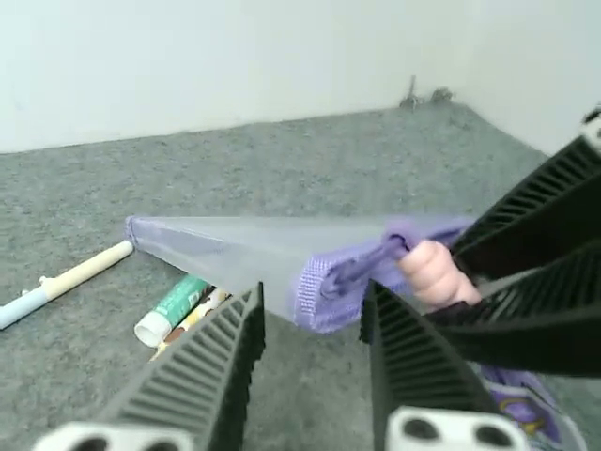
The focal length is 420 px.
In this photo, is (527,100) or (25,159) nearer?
(25,159)

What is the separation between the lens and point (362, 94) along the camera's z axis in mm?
615

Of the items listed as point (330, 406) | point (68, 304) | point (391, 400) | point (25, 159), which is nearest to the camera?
point (391, 400)

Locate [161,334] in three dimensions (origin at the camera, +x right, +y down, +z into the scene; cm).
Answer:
(-8.7, 6.9, 27.1)

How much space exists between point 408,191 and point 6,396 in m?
0.40

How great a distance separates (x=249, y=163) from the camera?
0.47 m

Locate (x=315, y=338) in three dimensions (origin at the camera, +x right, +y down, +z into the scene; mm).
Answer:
(12, 79, 298)

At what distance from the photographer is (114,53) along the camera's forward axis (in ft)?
1.34

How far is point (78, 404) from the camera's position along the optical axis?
23.5 centimetres

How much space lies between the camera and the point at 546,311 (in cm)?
10.0

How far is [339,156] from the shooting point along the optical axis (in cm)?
51.2

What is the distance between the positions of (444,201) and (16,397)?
1.354 feet

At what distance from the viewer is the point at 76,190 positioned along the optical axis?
1.254ft

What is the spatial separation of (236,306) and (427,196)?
15.45 inches

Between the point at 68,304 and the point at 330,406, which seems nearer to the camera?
the point at 330,406

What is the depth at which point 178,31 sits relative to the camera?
0.43 metres

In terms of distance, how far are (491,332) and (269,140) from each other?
43.7cm

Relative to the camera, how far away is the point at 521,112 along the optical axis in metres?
0.62

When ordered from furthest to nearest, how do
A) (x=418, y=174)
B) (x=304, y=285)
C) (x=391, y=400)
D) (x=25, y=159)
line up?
(x=418, y=174) → (x=25, y=159) → (x=304, y=285) → (x=391, y=400)

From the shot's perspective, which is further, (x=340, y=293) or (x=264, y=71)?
(x=264, y=71)

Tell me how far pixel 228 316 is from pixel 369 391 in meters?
0.19

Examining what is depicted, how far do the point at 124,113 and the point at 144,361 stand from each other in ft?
0.94

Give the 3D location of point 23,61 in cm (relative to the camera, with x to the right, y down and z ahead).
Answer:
(-24.2, -14.5, 37.2)
